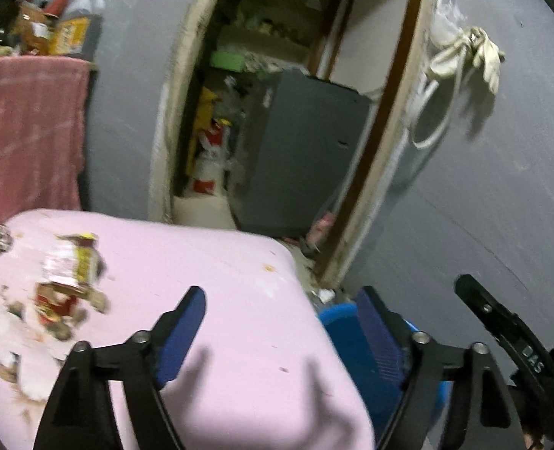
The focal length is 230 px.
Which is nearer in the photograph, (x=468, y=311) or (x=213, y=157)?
(x=468, y=311)

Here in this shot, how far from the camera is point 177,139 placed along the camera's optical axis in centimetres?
59.6

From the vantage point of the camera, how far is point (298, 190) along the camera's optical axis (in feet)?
3.766

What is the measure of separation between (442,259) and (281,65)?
69.65 inches

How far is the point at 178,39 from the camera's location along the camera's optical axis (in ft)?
1.317

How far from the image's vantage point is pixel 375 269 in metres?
0.908

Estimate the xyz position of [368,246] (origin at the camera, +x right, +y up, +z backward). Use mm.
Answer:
(381, -90, -921)

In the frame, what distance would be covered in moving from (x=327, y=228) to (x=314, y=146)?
0.429 metres

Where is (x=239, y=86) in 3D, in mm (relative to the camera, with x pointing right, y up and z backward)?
(-245, 911, -1320)

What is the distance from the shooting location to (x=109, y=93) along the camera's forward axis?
0.413m

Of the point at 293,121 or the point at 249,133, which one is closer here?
the point at 293,121

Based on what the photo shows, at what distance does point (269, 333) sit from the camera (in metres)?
0.190

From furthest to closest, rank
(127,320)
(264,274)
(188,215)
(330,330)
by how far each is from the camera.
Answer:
(188,215), (330,330), (264,274), (127,320)

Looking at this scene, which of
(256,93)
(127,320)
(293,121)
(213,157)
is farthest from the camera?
(213,157)

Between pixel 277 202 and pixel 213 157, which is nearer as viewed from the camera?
pixel 277 202

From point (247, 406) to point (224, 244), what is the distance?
201 millimetres

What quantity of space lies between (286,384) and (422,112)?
2.867 feet

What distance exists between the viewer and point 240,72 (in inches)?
53.37

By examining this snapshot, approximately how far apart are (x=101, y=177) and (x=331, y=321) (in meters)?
0.685

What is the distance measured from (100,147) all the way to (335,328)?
714mm

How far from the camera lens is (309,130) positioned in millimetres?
995

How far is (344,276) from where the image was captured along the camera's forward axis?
997 millimetres

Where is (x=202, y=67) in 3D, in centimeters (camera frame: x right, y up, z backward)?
(-44.5, 94.7, -111.1)
